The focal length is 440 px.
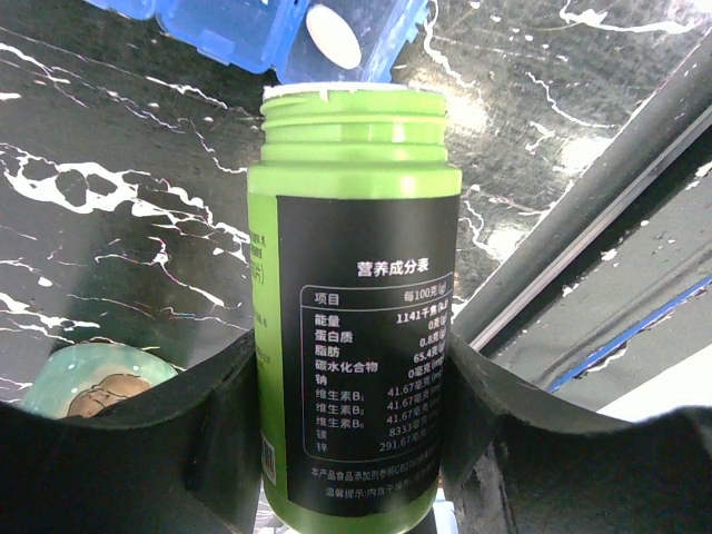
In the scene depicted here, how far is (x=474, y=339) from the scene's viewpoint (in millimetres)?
267

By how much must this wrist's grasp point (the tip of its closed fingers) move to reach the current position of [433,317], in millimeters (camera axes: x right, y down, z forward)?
(18, -9, -54)

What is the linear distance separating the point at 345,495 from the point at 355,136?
7.8cm

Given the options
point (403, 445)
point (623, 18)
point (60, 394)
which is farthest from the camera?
point (60, 394)

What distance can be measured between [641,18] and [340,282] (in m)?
0.125

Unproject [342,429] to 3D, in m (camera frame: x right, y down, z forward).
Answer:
(-0.003, 0.034, 0.093)

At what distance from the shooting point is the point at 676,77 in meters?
0.159

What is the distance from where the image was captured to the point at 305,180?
0.083 m

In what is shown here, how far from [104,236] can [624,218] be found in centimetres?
22.7

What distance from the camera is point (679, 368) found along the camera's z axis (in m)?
0.279

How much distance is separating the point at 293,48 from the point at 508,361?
0.218m

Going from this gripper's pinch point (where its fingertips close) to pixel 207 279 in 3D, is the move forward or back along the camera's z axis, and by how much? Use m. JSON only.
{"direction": "forward", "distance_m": 0.050}

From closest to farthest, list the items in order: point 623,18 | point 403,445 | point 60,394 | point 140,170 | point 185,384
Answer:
point 403,445, point 185,384, point 623,18, point 140,170, point 60,394

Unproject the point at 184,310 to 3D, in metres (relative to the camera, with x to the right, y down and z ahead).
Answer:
(-0.087, 0.020, 0.216)

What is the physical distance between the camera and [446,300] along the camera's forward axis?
3.89 inches

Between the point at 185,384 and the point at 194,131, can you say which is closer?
the point at 185,384

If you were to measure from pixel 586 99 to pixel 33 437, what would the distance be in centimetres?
16.8

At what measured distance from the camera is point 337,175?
0.081 m

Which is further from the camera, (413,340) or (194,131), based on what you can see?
(194,131)

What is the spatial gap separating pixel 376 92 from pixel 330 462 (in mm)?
78

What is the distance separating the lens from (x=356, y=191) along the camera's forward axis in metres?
0.081

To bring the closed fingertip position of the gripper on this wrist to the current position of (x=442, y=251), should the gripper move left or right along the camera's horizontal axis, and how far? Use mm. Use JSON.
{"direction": "right", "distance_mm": 20}

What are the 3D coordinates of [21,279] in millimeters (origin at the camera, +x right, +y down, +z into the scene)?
(-151, 4, 193)

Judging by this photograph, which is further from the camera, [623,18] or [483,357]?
[623,18]

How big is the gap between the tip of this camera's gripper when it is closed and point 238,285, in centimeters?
7.8

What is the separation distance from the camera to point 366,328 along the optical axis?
8.8cm

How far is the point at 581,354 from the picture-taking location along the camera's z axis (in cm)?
26.5
